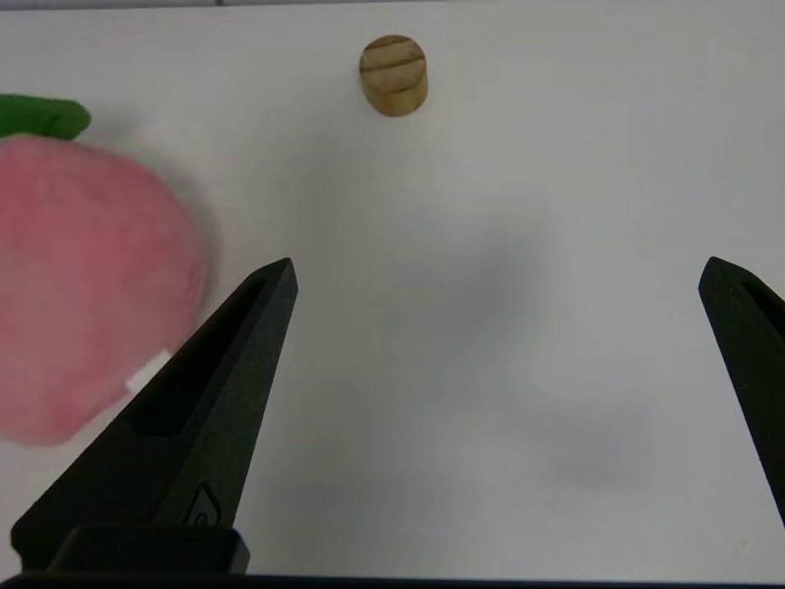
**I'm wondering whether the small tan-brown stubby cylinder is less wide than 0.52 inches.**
no

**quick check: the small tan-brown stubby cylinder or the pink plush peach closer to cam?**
pink plush peach

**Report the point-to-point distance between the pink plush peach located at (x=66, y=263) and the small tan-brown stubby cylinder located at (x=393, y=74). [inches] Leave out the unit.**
6.2

